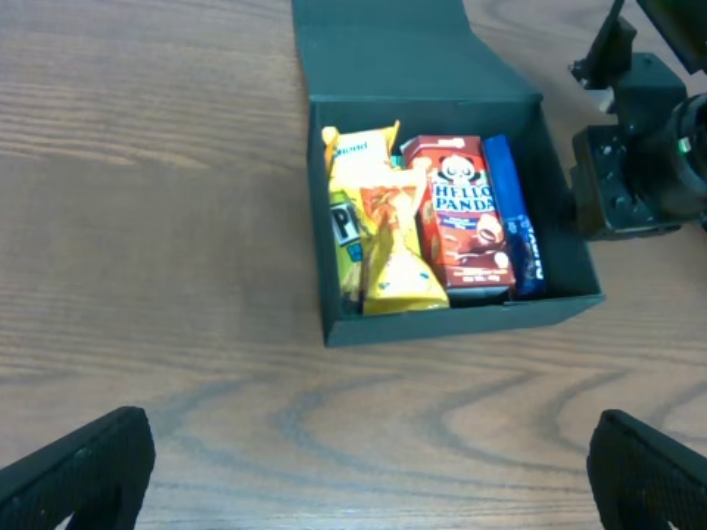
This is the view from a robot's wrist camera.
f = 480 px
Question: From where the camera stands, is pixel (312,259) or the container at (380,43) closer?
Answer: pixel (312,259)

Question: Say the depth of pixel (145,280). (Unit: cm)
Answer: roughly 38.6 centimeters

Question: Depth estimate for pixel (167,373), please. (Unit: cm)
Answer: roughly 36.2 centimeters

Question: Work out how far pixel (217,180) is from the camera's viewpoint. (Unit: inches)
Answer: roughly 16.8 inches

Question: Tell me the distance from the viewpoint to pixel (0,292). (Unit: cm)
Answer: roughly 36.9 centimeters

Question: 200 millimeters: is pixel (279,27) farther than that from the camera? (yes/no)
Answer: yes

